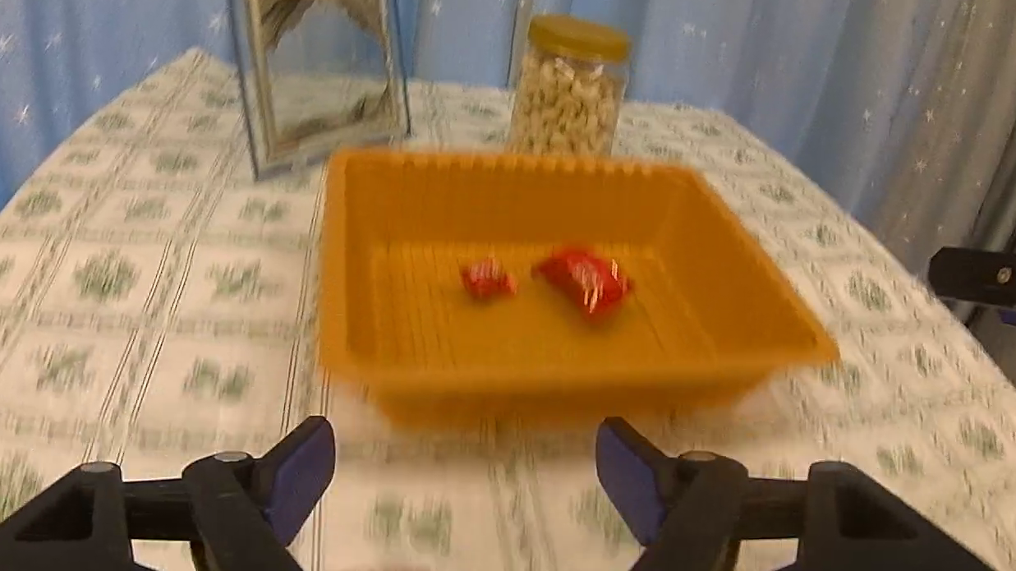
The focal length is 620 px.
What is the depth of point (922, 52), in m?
0.87
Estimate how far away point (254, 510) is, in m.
0.08
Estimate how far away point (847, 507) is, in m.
0.08
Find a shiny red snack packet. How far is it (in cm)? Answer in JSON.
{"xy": [586, 276], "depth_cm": 38.1}
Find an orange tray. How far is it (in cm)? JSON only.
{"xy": [713, 317], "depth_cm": 39.1}
